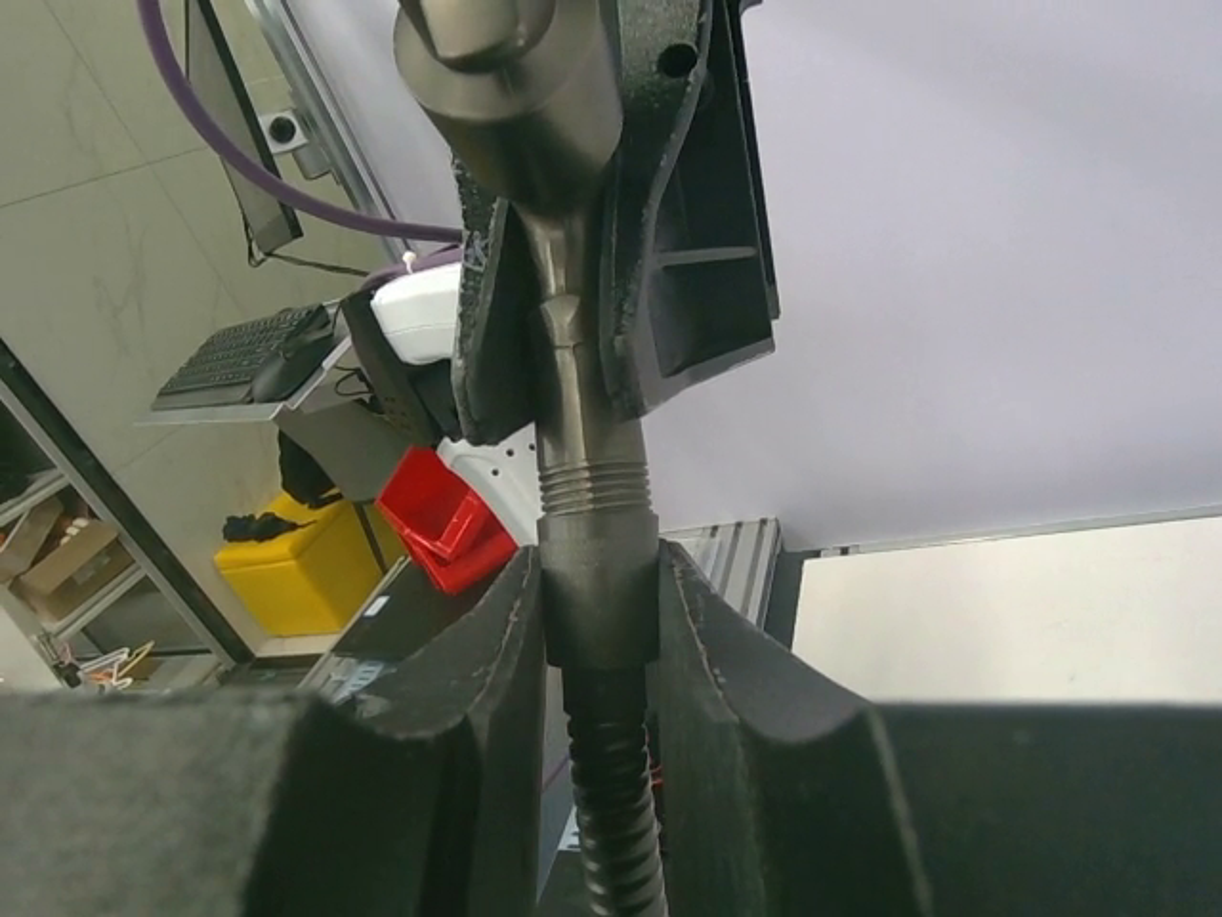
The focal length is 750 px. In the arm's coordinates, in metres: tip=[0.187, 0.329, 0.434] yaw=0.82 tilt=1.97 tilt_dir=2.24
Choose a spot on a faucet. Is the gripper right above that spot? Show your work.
Faucet: pixel (508, 85)
Going straight down, the gripper lands at: (605, 555)
Error right in the picture ≈ 0.018 m (measured in the arm's xy plane; from this camera angle, the point appears left of the landing spot)
Error up in the picture ≈ -0.018 m (measured in the arm's xy plane; from this camera angle, the point appears above the landing spot)
Picture right, in the arm's axes = (cos(yaw), sin(yaw)) = (cos(0.82), sin(0.82)) = (0.682, 0.731)
Picture up, in the arm's axes = (-sin(yaw), cos(yaw)) = (-0.731, 0.682)
Move = error right × picture right + error up × picture up = 0.018 × (0.682, 0.731) + (-0.018) × (-0.731, 0.682) = (0.025, 0.001) m
Goal = tip + move = (0.187, 0.329) + (0.025, 0.001) = (0.212, 0.330) m
Distance to move = √(0.025² + 0.001²) = 0.025 m
Lined up (within 0.02 m)? 0.025 ≥ 0.02, so no
